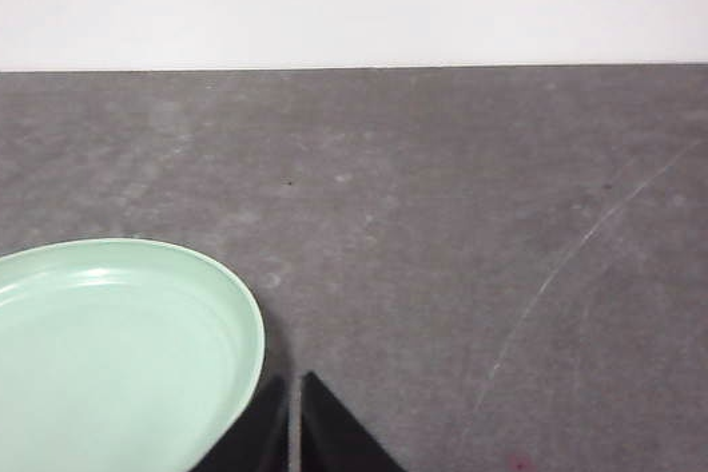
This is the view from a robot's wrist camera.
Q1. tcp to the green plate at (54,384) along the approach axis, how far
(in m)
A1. 0.147 m

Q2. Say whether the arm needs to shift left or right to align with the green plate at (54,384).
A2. left

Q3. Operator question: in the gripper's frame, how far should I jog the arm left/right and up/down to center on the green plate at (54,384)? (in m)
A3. left by 0.116 m and down by 0.096 m

